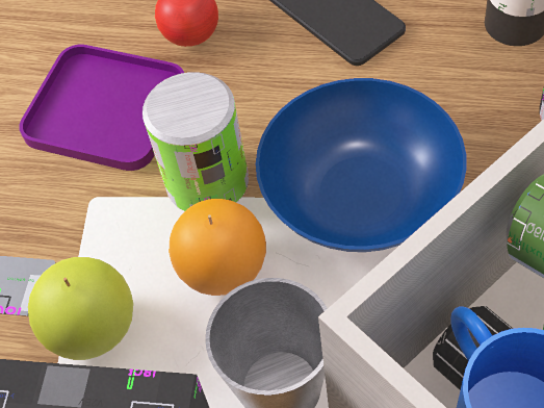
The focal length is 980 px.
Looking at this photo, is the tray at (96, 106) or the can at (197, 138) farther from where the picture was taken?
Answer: tray
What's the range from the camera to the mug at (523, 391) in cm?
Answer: 66.4
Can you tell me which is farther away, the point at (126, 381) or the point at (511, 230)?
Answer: point at (511, 230)
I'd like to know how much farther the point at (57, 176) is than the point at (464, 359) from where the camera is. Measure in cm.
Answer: 19.6
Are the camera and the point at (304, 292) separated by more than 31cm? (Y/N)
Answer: Y.
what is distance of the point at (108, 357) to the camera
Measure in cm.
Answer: 78.6
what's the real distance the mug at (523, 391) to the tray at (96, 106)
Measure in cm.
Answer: 48.2
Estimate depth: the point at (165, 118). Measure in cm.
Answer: 77.4
